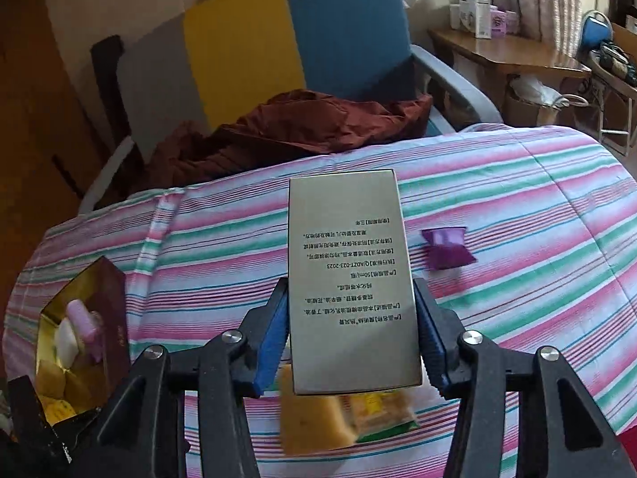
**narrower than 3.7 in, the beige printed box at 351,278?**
Yes.

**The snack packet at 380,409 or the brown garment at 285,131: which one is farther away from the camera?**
The brown garment.

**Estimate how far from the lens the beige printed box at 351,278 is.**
11 cm.

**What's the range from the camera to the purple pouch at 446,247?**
28 cm.

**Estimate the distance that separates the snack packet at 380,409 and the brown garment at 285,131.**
50 cm.

